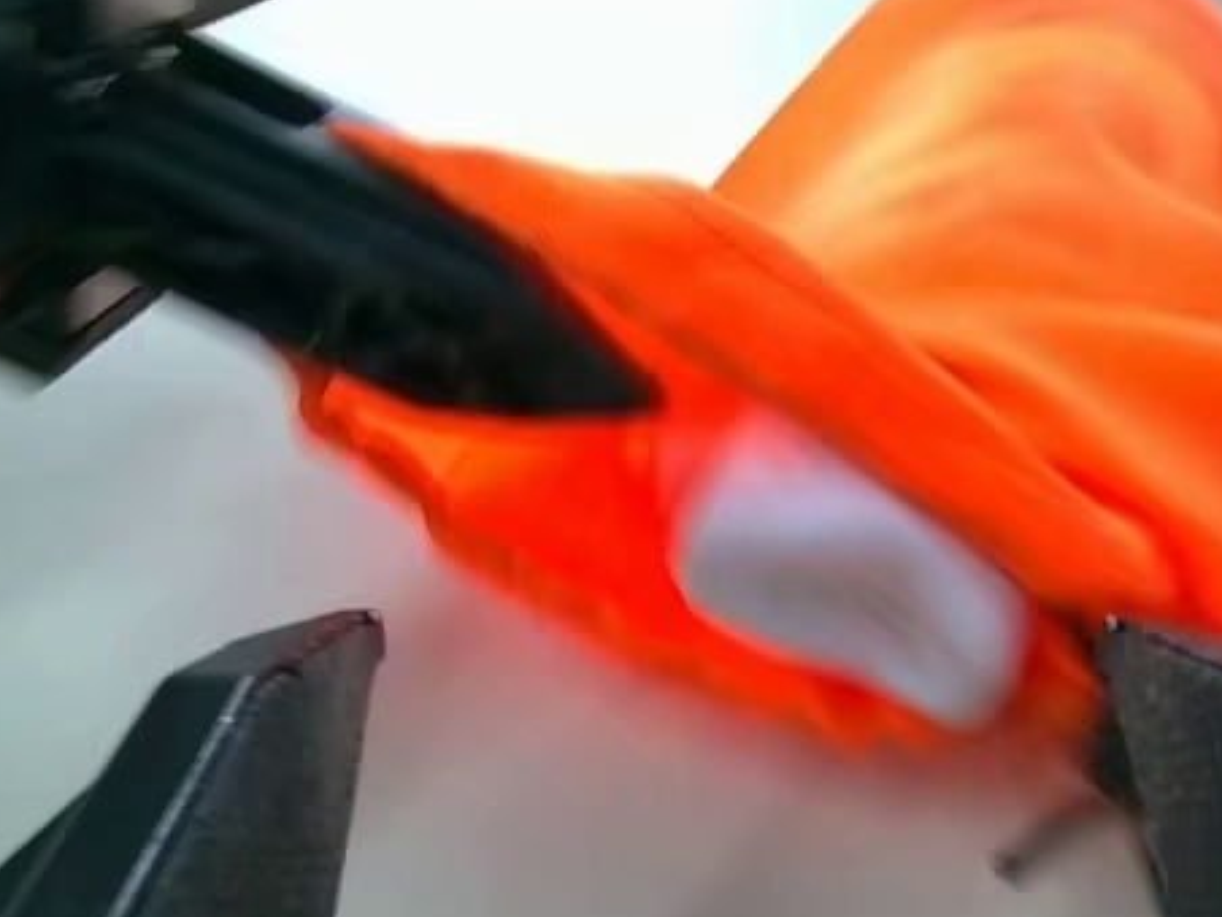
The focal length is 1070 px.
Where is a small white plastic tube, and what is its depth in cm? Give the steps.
Location: (842, 582)
Edge pixels: (694, 489), (1013, 689)
Size in the image = √((1013 − 694)² + (689 − 489)²) = 377 px
Real size ≈ 4.4 cm
Depth = focal length × real size / size in the image = 1070 × 4.4 / 377 = 12.5 cm
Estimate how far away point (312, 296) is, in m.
0.118
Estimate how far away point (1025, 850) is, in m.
0.141
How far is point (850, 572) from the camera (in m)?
0.118
